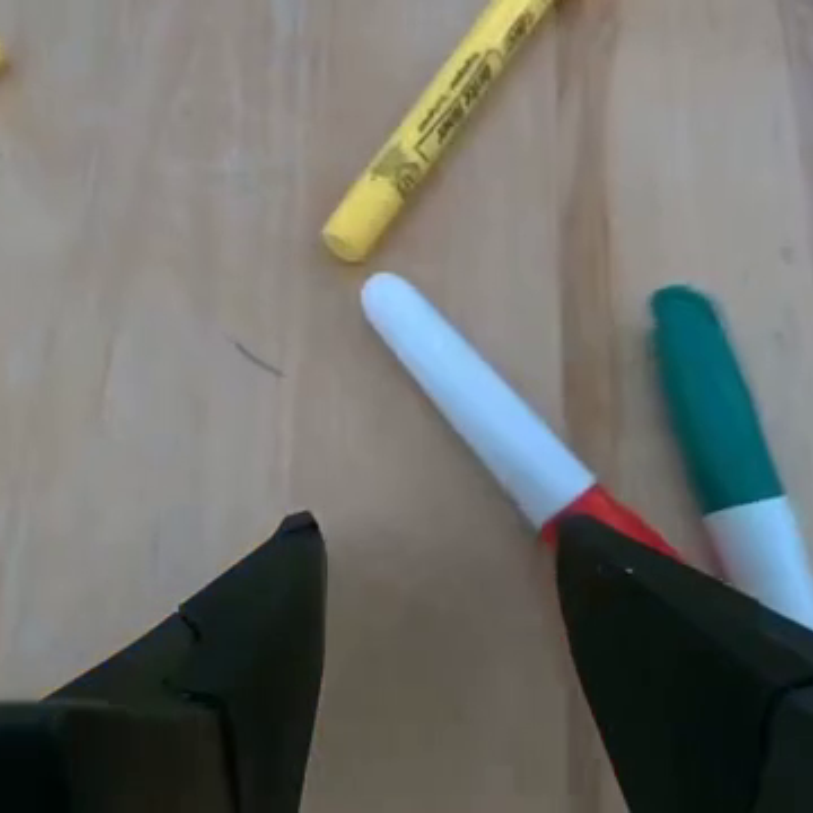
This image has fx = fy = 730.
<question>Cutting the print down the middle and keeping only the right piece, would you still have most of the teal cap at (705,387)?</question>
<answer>yes</answer>
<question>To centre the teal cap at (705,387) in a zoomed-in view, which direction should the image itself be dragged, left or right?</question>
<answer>left</answer>
